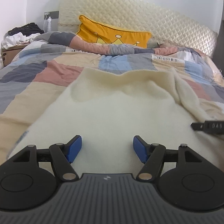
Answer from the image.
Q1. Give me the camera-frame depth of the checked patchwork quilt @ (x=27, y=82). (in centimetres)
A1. Somewhere near 38.2 cm.

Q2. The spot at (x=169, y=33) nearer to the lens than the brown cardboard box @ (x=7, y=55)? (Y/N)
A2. N

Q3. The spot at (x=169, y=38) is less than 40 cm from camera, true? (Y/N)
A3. N

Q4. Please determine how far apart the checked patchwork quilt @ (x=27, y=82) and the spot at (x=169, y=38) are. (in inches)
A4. Close to 50.4 in.

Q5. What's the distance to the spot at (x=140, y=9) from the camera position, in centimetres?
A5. Close to 90.7 cm.

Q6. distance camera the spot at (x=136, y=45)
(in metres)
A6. 0.905 m from the camera.

